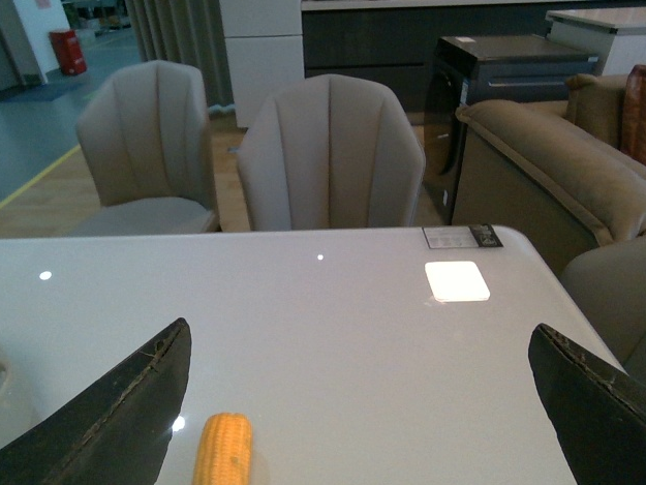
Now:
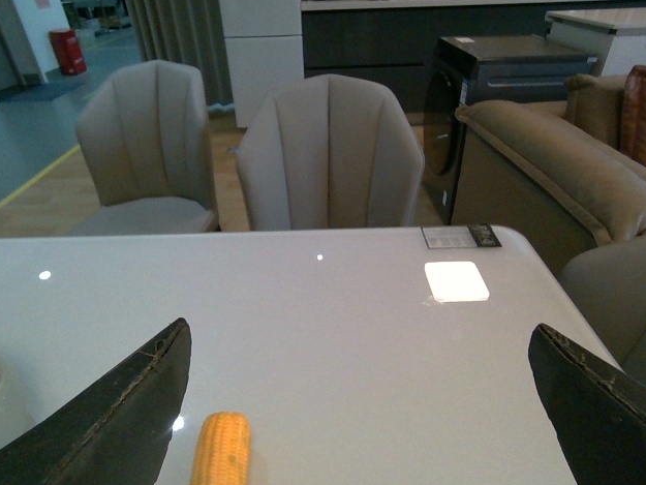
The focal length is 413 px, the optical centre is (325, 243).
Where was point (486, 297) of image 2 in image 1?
[487, 297]
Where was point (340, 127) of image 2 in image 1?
[341, 127]
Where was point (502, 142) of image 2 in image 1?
[503, 141]
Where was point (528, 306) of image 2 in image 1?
[530, 306]
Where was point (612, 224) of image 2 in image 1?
[613, 224]
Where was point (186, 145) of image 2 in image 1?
[187, 145]
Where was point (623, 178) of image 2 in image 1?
[624, 178]
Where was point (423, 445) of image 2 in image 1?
[424, 445]
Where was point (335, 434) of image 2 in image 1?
[336, 435]
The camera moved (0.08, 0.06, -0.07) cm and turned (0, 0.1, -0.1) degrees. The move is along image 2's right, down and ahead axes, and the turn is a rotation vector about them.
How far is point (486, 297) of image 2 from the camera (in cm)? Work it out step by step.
Match in image 1: (487, 297)
Lens distortion: small
Corrected for the turn = (487, 297) rotated by (0, -0.1, 0.1) degrees = (486, 297)
Parallax in x = 486 - 486 = 0 px, too small to triangulate
Estimated depth ≈ 65.6 cm
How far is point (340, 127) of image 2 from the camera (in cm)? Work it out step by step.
Match in image 1: (341, 127)
Lens distortion: small
Corrected for the turn = (341, 127) rotated by (0, -0.1, 0.1) degrees = (340, 127)
Parallax in x = 340 - 340 = 0 px, too small to triangulate
Estimated depth ≈ 105.9 cm
